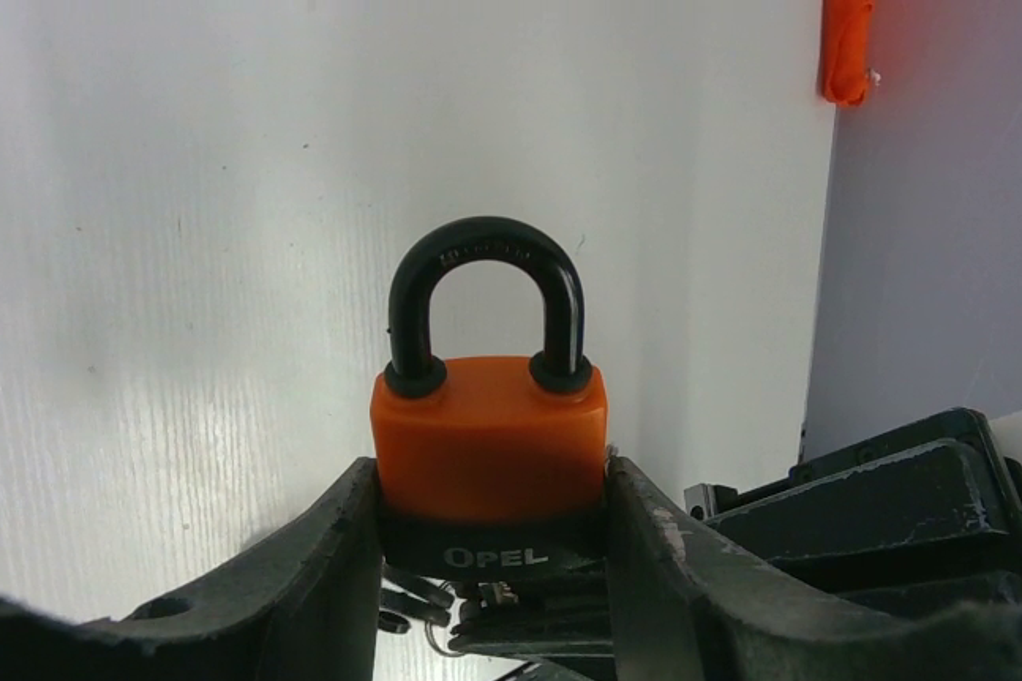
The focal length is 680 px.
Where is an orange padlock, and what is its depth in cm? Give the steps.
Pixel: (488, 422)
Endpoints: (373, 398), (605, 398)
Span in the image = 605 - 373 = 232 px
Physical span ~ 4.0 cm
Depth = focal length * physical span / span in the image = 680 * 4.0 / 232 = 11.7 cm
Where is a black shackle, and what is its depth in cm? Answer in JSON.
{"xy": [484, 237], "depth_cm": 10.1}
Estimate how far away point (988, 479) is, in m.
0.145
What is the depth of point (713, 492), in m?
0.225
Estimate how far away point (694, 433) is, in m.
0.610
